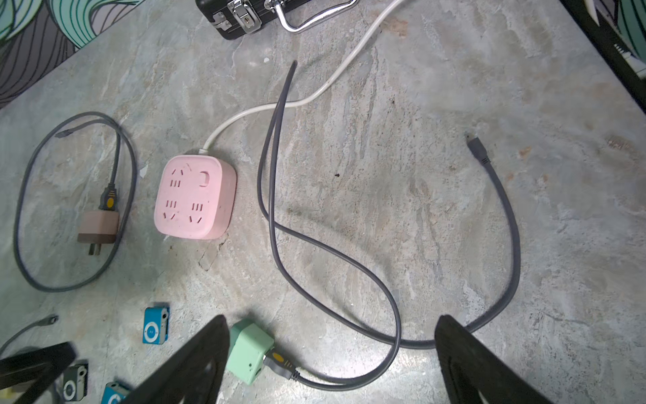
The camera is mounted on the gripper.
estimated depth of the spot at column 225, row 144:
0.325 meters
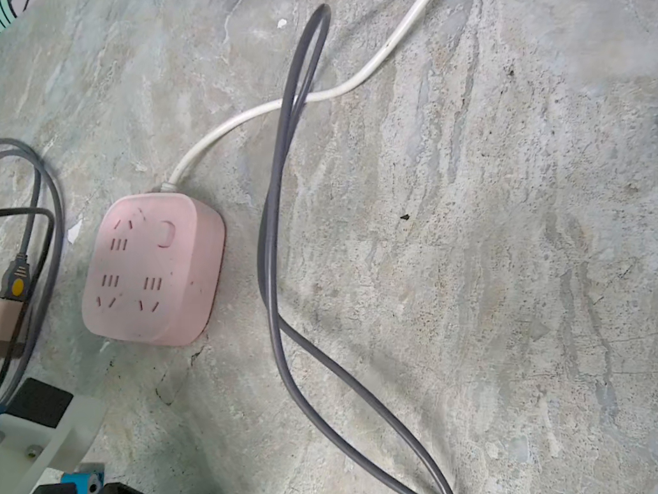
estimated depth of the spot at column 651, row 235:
0.198 meters
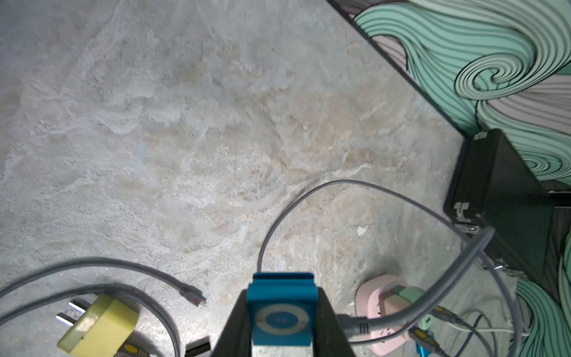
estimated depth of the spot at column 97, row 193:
0.216 meters
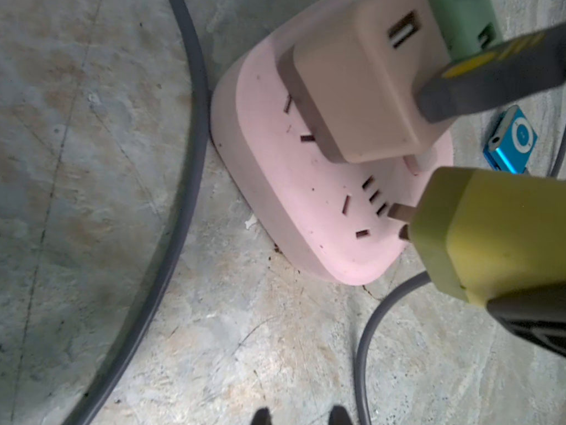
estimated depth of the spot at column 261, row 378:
0.158 meters
